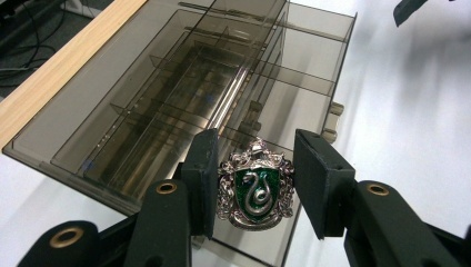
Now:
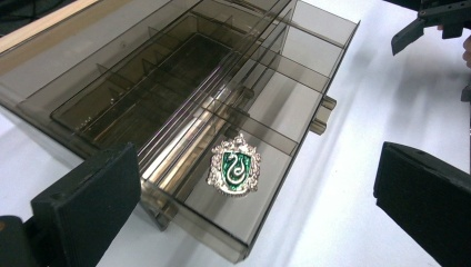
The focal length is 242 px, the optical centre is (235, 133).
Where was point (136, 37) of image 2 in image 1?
[140, 68]
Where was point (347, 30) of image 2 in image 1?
[345, 24]
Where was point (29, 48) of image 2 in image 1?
[52, 109]
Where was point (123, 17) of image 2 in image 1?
[126, 54]
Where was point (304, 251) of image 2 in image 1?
[334, 246]
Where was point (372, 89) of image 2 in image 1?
[380, 69]
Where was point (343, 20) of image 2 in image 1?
[340, 15]
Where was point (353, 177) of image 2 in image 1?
[372, 165]
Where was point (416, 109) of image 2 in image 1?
[428, 82]
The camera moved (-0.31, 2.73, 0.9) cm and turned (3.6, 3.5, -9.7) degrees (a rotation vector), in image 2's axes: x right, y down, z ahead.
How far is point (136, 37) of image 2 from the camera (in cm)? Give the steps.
Same point in image 1: (140, 68)
Lens distortion: small
Without the rotation = (140, 68) rotated by (-3.6, -3.5, 9.7) degrees = (136, 66)
Shift in y = 66 - 37 = 29 px
Pixels from centre = 66 - 133 = -67 px
Depth = (focal length × move down - pixels from centre × move ahead) / shift = (242 × 2.73 - (-67) × 0.9) / 29 = (660.66 - (-60.3)) / 29 = 720.96 / 29 = 24.9 cm
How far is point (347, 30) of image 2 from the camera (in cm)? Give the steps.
Same point in image 1: (345, 24)
Lens distortion: small
Without the rotation = (345, 24) rotated by (-3.6, -3.5, 9.7) degrees = (340, 62)
Shift in y = 62 - 30 = 32 px
Pixels from centre = 62 - 133 = -71 px
Depth = (focal length × move down - pixels from centre × move ahead) / shift = (242 × 2.73 - (-71) × 0.9) / 32 = (660.66 - (-63.9)) / 32 = 724.56 / 32 = 22.6 cm
